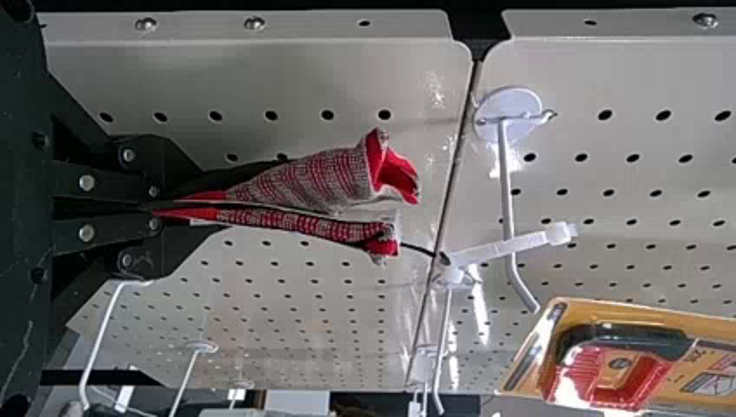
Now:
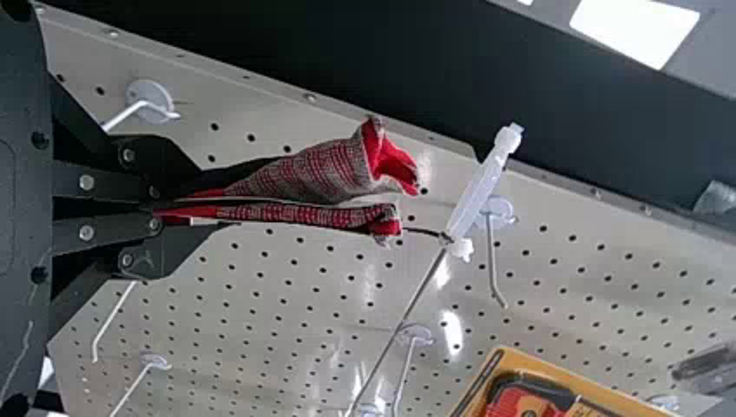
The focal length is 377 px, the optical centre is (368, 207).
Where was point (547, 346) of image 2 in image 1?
[640, 261]
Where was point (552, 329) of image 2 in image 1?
[646, 241]
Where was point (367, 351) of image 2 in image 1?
[401, 305]
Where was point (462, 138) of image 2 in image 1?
[428, 1]
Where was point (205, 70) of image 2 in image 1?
out of view
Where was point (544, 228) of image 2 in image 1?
[606, 114]
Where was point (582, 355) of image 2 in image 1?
[697, 261]
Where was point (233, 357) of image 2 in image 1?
[268, 332]
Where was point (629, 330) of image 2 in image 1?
out of view
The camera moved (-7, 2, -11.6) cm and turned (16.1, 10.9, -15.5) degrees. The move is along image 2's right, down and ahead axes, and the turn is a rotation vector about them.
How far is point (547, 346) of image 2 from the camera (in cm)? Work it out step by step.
Same point in image 1: (640, 261)
Lens distortion: small
Without the rotation = (640, 261) rotated by (-16.1, -10.9, 15.5) degrees = (528, 427)
Shift in y = 427 − 346 = 81 px
Pixels from centre = 427 − 207 = 220 px
Depth = (focal length × move down − pixels from centre × move ahead) / shift = (377 × 2 − 220 × (-11.6)) / 81 = (754 − (-2552)) / 81 = 3306 / 81 = 40.8 cm
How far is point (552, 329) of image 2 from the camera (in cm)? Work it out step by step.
Same point in image 1: (646, 241)
Lens distortion: small
Without the rotation = (646, 241) rotated by (-16.1, -10.9, 15.5) degrees = (535, 407)
Shift in y = 407 − 329 = 78 px
Pixels from centre = 407 − 207 = 200 px
Depth = (focal length × move down − pixels from centre × move ahead) / shift = (377 × 2 − 200 × (-11.6)) / 78 = (754 − (-2320)) / 78 = 3074 / 78 = 39.4 cm
